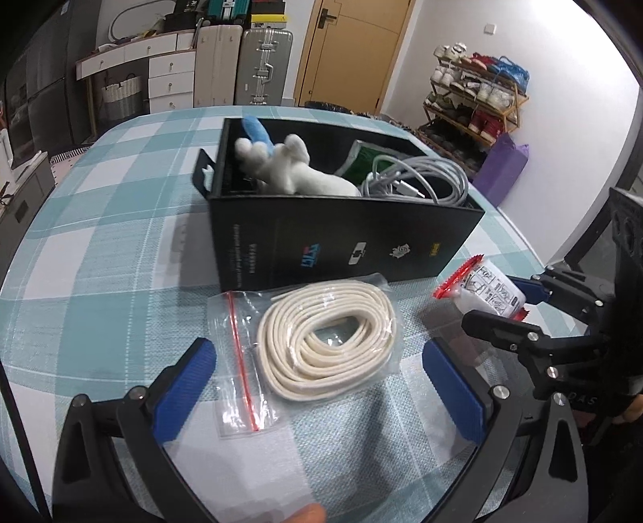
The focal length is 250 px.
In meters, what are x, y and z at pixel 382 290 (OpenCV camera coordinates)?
(0.039, 0.014, 0.149)

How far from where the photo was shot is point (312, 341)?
0.12 metres

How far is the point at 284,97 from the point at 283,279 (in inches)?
92.79

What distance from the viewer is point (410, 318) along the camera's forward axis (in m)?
0.16

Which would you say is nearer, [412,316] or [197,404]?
[197,404]

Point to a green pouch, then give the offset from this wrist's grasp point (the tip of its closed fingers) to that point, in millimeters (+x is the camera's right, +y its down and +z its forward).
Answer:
(357, 159), offset (30, -123, 56)

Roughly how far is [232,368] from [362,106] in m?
2.68

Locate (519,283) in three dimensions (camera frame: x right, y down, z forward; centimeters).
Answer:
(15.0, 1.2, 14.2)

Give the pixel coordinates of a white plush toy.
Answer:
(289, 169)

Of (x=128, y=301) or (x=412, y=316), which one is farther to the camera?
(x=412, y=316)

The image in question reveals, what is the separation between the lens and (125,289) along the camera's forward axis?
0.13 metres

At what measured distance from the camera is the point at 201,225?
0.18 metres

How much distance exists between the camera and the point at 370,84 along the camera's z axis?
1.93 metres

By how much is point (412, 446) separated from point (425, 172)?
0.17 m

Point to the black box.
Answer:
(342, 250)

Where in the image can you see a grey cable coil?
(420,176)

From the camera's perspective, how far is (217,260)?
11.7 centimetres

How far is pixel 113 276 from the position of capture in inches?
5.12

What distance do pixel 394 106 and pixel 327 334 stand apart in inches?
104.13

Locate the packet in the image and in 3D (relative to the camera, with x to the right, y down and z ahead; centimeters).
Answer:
(488,290), at (11.2, 1.5, 13.7)

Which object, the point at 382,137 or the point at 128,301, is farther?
the point at 382,137

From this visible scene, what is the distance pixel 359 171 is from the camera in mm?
199
